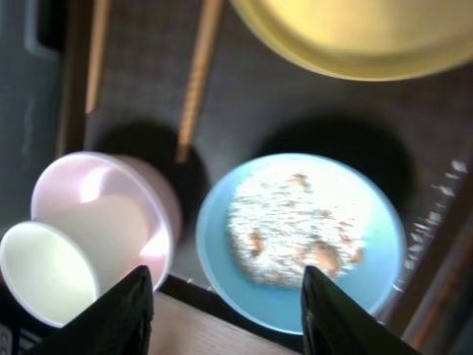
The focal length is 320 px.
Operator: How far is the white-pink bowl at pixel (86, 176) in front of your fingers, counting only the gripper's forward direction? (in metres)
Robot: 0.166 metres
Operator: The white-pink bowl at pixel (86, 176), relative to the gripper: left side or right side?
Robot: left
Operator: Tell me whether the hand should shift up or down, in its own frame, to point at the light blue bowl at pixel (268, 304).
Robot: down
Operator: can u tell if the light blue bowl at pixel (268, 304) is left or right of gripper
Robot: right
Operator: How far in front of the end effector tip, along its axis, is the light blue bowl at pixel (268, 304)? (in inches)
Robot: 3.9 inches
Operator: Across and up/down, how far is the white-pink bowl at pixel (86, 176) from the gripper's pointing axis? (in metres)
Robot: 0.113 metres left, then 0.038 metres down
